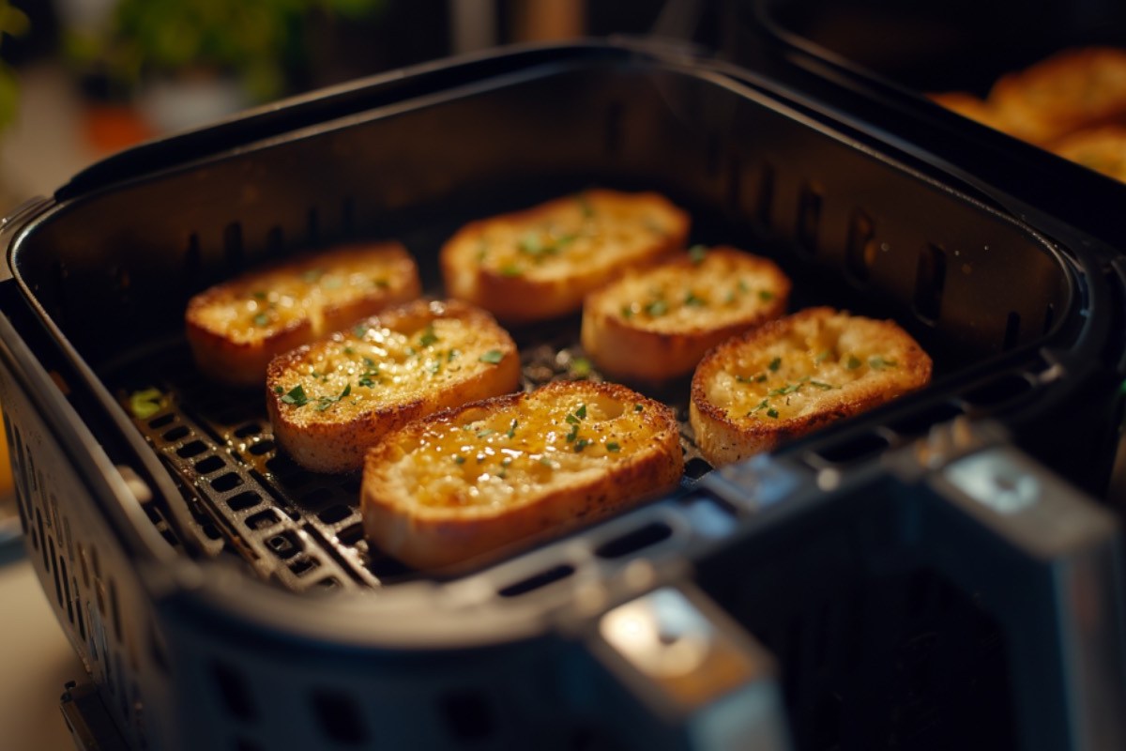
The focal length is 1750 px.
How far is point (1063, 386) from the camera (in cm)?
41.7
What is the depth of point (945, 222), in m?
0.524
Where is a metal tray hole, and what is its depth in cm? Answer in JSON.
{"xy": [925, 419], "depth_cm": 41.6}
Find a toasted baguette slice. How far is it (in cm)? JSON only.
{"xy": [514, 469], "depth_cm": 49.8}
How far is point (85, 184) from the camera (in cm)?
53.8
